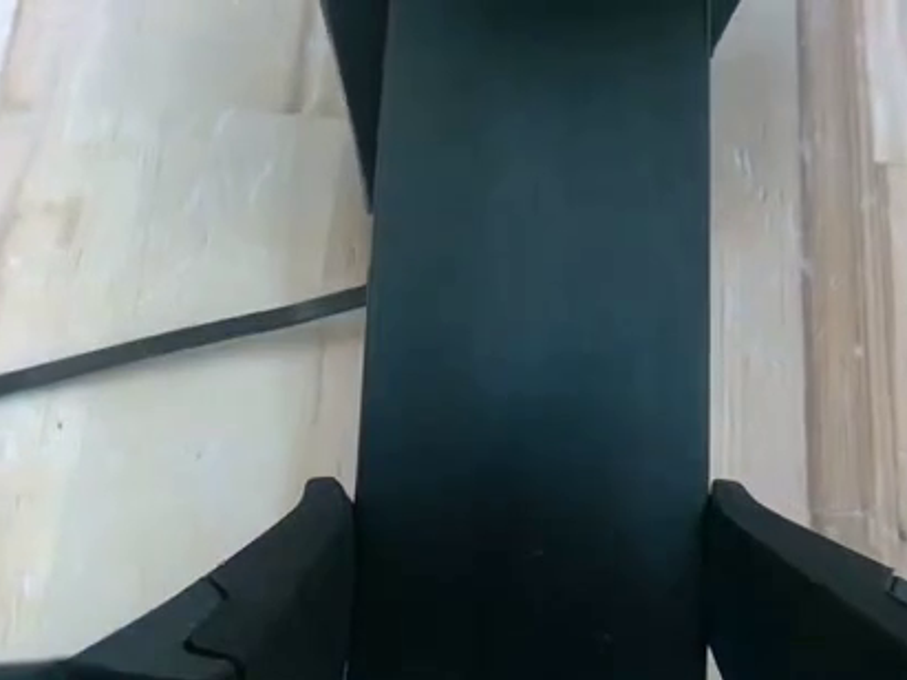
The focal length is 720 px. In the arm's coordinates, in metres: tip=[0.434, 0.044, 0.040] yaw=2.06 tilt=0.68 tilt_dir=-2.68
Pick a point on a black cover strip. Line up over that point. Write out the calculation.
Black cover strip: at (528, 663)
Spot straight below the gripper: (541, 522)
Gap right in the picture ~ -0.004 m
Gap up in the picture ~ -0.020 m
Picture right, in the arm's axes = (cos(yaw), sin(yaw)) = (cos(2.06), sin(2.06)) = (-0.470, 0.883)
Picture up, in the arm's axes = (-sin(yaw), cos(yaw)) = (-0.883, -0.470)
Move = gap right * picture right + gap up * picture up = -0.004 * (-0.470, 0.883) + (-0.020) * (-0.883, -0.470) = (0.020, 0.006) m
Target = tip + move = (0.434, 0.044) + (0.020, 0.006) = (0.454, 0.050) m
Length of the move = sqrt(0.020**2 + 0.006**2) = 0.021 m
Already lined up (within 0.02 m)? 0.021 >= 0.02, so no
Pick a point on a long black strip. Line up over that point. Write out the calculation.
Long black strip: at (254, 323)
Spot straight below the gripper: (541, 522)
Gap right in the picture ~ -0.058 m
Gap up in the picture ~ 0.050 m
Picture right, in the arm's axes = (cos(yaw), sin(yaw)) = (cos(2.06), sin(2.06)) = (-0.470, 0.883)
Picture up, in the arm's axes = (-sin(yaw), cos(yaw)) = (-0.883, -0.470)
Move = gap right * picture right + gap up * picture up = -0.058 * (-0.470, 0.883) + 0.050 * (-0.883, -0.470) = (-0.017, -0.075) m
Target = tip + move = (0.434, 0.044) + (-0.017, -0.075) = (0.417, -0.031) m
Length of the move = sqrt((-0.017)**2 + (-0.075)**2) = 0.077 m
Already lined up (within 0.02 m)? 0.077 >= 0.02, so no
